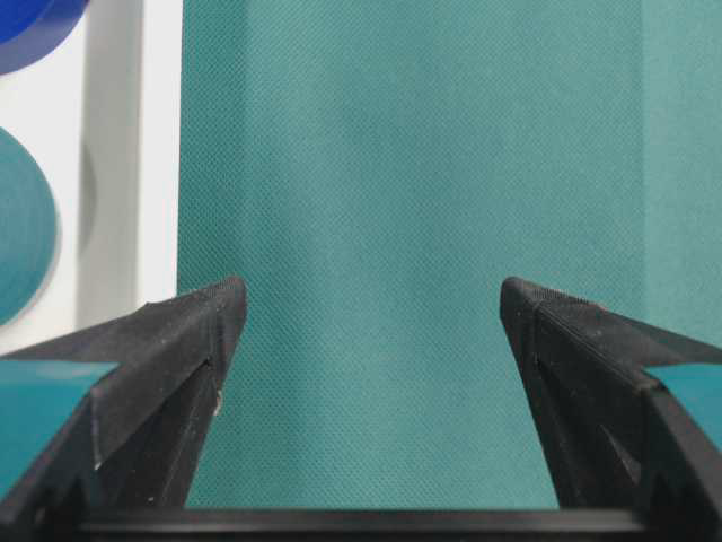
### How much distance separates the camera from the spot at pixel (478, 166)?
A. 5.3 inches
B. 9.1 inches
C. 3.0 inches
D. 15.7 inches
B

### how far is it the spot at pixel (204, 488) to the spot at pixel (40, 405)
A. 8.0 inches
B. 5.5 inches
B

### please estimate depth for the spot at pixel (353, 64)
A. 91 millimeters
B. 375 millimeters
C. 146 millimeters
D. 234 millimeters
D

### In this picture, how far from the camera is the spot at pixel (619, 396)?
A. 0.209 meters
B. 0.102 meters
B

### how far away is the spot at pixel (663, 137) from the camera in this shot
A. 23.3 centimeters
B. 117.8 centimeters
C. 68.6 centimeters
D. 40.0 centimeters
A

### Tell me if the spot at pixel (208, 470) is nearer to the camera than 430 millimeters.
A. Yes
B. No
A

